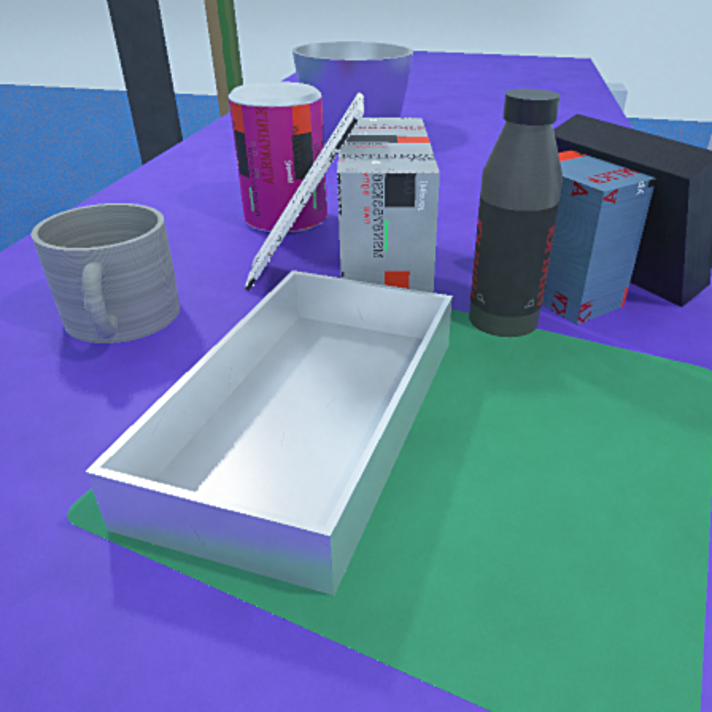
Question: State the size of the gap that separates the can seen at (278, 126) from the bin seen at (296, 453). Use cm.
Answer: 14 centimetres

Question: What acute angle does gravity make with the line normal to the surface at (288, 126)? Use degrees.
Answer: 90°

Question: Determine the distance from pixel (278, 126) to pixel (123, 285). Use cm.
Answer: 19 centimetres

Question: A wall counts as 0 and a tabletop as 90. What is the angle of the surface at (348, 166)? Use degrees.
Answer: 89°

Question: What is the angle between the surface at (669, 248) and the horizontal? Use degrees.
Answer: 70°

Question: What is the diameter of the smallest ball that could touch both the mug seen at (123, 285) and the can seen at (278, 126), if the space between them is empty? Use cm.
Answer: 12 centimetres

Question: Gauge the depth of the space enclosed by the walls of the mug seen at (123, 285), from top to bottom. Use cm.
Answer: 6 centimetres

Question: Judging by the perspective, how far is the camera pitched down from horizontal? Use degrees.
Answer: 34°

